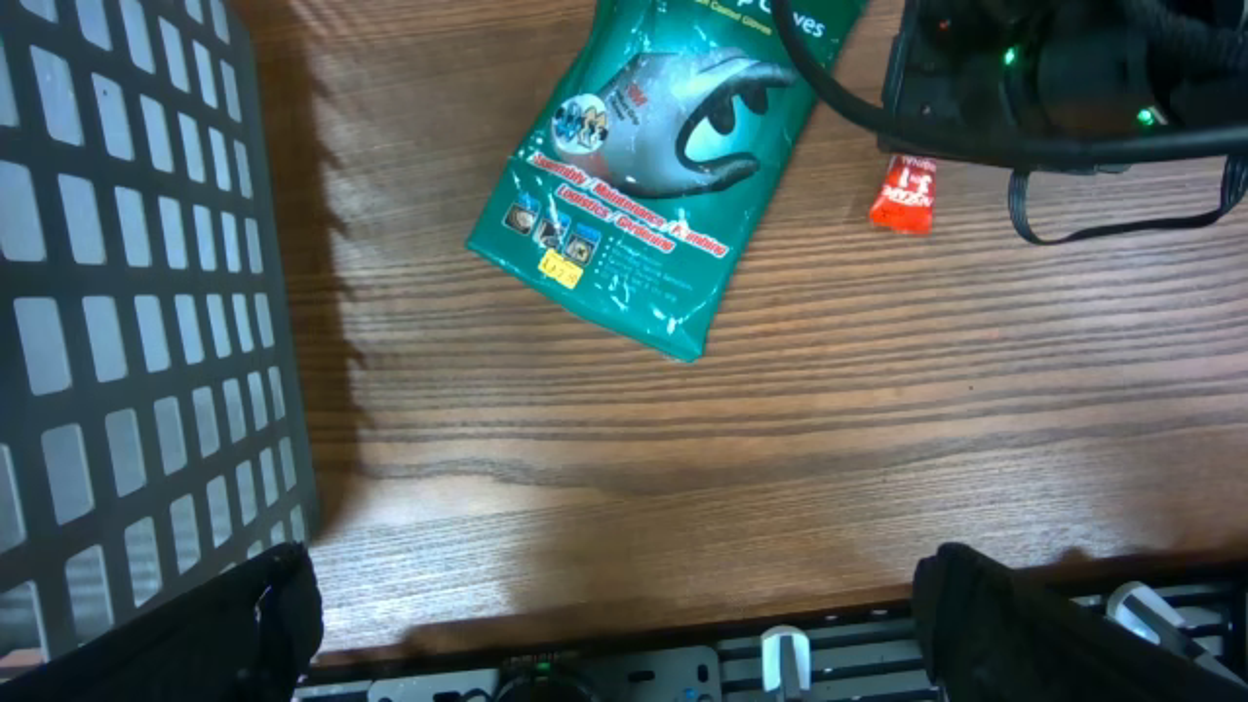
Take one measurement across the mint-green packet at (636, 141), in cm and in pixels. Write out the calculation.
Actual size ≈ 12.7 cm
Edges: (548, 101), (766, 200)
Apparent size = √((766 − 548)² + (200 − 101)²) = 239 px
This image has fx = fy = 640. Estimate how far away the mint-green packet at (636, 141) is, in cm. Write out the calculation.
Depth = focal length × actual size ÷ apparent size = 640 × 12.7 ÷ 239 = 34.0 cm
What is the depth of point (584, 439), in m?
0.365
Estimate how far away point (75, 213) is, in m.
0.185
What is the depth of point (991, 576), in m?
0.081
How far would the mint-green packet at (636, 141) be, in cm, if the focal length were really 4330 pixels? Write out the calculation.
Depth = focal length × actual size ÷ apparent size = 4330 × 12.7 ÷ 239 = 230.1 cm
